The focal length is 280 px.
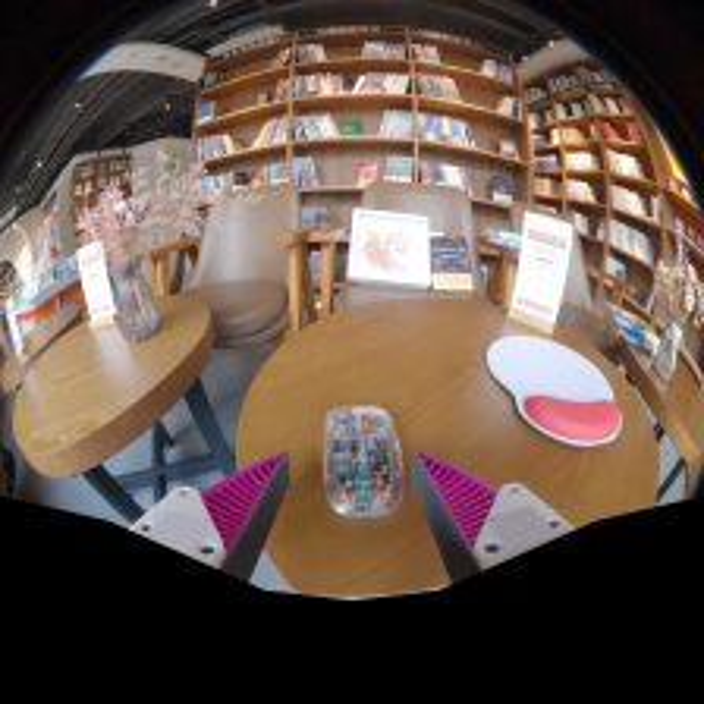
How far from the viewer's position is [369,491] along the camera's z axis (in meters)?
0.177

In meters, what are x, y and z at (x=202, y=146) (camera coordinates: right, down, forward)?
(-1.198, -1.641, 1.458)

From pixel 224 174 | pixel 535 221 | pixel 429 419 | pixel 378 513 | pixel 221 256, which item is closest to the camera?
pixel 378 513

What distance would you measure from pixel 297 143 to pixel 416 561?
2.141m

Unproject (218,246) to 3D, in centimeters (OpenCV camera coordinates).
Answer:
(-58.5, -45.6, 104.1)

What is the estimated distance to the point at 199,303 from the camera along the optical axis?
0.551m

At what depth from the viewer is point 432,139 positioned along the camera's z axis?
1408mm

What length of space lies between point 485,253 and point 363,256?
4.408ft

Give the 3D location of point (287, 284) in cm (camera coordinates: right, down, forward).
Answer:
(-25.7, -26.4, 105.2)

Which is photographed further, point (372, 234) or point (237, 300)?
point (372, 234)

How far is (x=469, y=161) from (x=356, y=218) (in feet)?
4.973

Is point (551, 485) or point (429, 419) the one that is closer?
point (551, 485)

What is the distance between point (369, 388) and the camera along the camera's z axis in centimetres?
31.2

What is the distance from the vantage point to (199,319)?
0.468 meters

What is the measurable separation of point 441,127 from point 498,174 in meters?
0.662

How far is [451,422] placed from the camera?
0.261 m

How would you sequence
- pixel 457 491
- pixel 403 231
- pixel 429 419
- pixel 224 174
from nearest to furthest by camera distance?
pixel 457 491 → pixel 429 419 → pixel 403 231 → pixel 224 174

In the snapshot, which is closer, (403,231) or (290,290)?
(290,290)

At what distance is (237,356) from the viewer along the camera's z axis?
4.765 ft

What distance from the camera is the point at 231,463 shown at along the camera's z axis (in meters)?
0.667

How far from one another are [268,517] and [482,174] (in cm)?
242.1

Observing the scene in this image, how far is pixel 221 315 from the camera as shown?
0.737 metres

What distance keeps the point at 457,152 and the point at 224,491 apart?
7.366 feet
